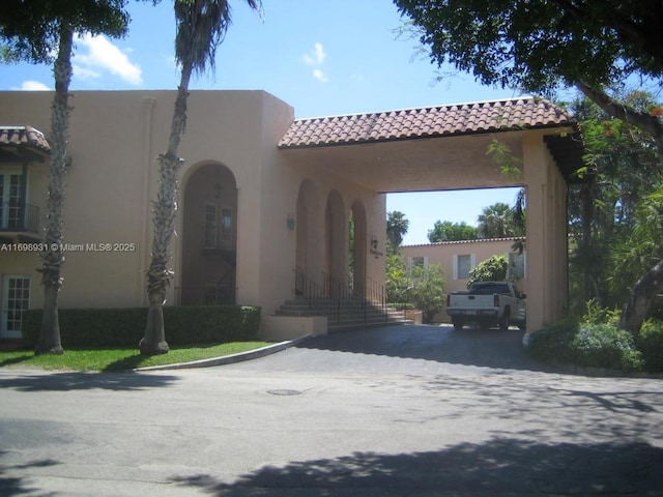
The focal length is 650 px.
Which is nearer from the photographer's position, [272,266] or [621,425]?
[621,425]

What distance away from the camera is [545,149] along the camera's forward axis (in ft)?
58.9

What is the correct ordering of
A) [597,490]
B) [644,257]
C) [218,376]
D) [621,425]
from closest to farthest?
[597,490]
[621,425]
[218,376]
[644,257]

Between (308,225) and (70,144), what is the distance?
8358mm

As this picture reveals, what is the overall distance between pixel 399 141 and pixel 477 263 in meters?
21.2

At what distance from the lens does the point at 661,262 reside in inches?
580

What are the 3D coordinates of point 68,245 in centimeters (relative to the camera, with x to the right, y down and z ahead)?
(-811, -8, 2020)

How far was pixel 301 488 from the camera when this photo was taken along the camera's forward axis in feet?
18.0

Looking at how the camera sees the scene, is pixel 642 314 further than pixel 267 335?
No

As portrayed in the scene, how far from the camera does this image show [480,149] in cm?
1945

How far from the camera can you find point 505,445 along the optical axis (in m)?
6.86

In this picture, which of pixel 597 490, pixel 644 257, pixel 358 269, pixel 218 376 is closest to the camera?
pixel 597 490

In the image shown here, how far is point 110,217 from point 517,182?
13.9 meters

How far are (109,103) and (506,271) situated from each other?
78.1 ft

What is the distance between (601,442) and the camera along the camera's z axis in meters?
7.04

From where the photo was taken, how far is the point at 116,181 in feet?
66.2

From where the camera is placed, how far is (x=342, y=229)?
25.9 metres

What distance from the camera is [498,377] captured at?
522 inches

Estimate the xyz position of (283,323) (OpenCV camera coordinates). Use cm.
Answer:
(-143, 223, 1942)

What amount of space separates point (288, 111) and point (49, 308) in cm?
961

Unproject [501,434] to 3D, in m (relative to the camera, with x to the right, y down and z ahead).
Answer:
(1.94, 2.11, 7.43)

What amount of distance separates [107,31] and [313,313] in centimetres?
1327

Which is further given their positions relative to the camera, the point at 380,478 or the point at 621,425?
the point at 621,425
